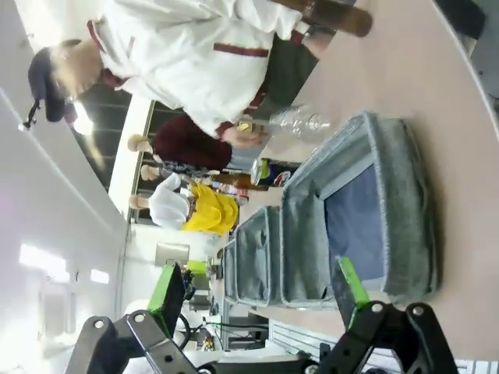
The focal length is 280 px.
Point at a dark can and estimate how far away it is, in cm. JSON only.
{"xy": [273, 173], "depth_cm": 57.7}
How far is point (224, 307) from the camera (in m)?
2.404
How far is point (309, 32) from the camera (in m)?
0.651
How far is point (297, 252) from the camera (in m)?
0.517
